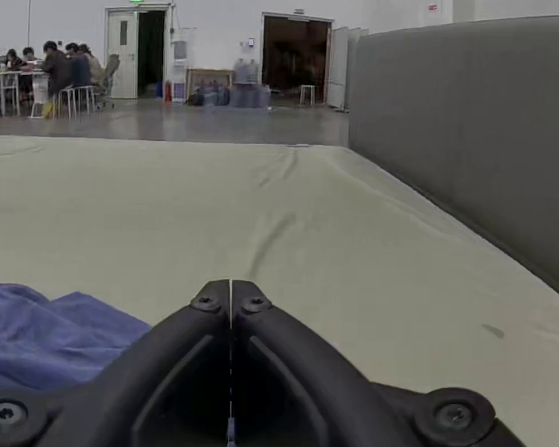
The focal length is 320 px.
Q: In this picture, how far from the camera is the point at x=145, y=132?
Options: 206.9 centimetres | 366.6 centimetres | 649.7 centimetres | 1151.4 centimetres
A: 366.6 centimetres
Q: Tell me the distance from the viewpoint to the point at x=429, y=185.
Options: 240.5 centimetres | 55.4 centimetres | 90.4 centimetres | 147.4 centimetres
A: 90.4 centimetres
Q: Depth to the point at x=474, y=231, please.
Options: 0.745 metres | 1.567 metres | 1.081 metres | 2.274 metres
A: 0.745 metres
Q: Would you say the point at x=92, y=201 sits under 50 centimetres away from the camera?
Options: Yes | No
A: No
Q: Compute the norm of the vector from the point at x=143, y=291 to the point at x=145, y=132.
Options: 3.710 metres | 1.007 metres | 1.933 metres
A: 3.710 metres
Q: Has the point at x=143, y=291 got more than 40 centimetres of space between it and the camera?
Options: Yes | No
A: Yes
